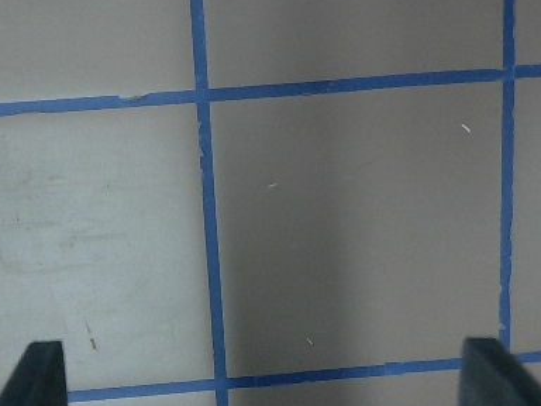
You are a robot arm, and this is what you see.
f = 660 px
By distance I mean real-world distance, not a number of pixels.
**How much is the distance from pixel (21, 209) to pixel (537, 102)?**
40.8 cm

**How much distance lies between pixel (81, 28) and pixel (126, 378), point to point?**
27.8 cm

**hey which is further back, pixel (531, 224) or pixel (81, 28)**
pixel (531, 224)

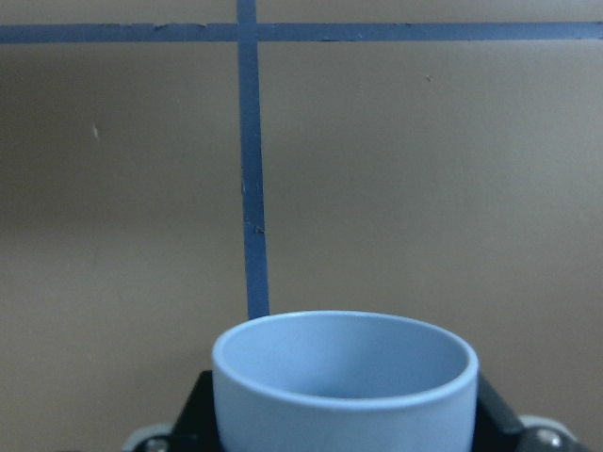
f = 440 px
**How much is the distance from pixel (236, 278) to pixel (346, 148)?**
8.2 cm

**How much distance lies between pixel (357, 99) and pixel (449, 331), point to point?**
12.2 cm

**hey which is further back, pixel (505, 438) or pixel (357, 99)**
pixel (357, 99)

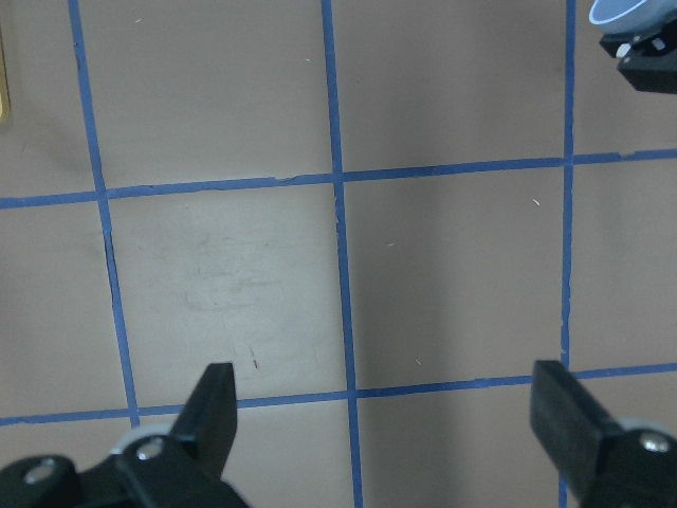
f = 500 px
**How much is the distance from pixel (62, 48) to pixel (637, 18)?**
48.1 cm

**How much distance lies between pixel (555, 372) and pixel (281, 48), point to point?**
42.7 cm

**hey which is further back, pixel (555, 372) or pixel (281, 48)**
pixel (281, 48)

